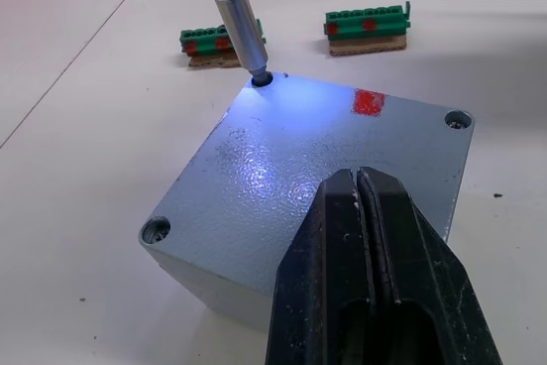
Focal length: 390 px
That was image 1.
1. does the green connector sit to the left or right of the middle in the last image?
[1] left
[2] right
[2]
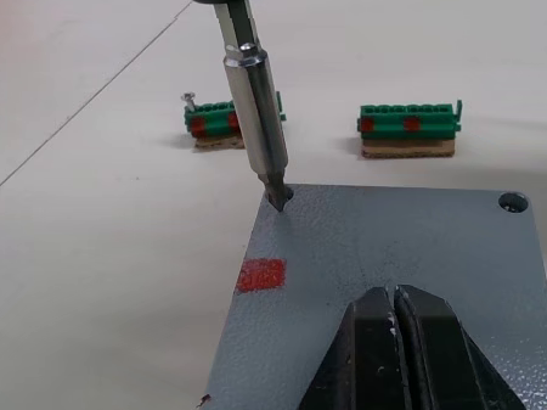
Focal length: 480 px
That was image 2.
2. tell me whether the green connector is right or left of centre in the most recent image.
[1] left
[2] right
[2]
